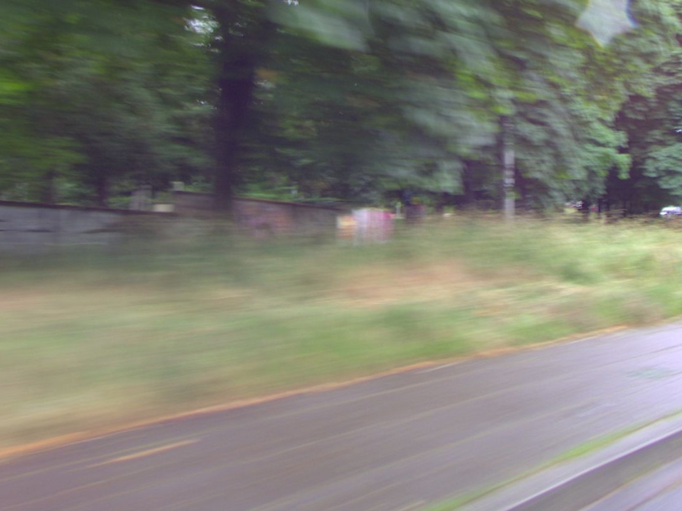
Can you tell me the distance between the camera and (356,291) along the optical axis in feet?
23.9

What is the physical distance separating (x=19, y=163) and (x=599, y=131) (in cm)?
2351

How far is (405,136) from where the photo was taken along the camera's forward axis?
7.54 meters

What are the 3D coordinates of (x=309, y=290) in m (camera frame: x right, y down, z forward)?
(-0.33, 0.35, 6.90)

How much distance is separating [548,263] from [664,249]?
2.12m

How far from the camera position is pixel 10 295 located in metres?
5.96

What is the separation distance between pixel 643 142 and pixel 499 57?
93.9ft

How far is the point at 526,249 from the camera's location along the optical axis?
9.46 metres

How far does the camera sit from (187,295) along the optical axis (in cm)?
628

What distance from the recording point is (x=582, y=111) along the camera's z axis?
26.9m

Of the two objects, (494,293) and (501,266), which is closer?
(494,293)

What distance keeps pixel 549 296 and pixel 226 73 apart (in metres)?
6.75

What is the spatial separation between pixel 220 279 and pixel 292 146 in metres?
4.09

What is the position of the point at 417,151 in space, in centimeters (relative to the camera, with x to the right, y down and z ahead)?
(89, -116, 748)

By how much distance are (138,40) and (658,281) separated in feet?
23.4

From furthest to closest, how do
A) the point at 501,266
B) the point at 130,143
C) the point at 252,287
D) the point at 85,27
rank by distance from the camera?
the point at 130,143 → the point at 501,266 → the point at 252,287 → the point at 85,27

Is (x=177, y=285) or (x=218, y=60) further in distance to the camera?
(x=218, y=60)

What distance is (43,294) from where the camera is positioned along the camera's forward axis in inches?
225

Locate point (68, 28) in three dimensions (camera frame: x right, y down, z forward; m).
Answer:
(-2.45, -1.96, 5.66)

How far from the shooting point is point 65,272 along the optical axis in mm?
6820

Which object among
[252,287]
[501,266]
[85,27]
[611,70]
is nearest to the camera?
[85,27]

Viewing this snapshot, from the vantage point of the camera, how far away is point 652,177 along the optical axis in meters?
34.4

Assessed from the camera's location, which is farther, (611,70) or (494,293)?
(611,70)
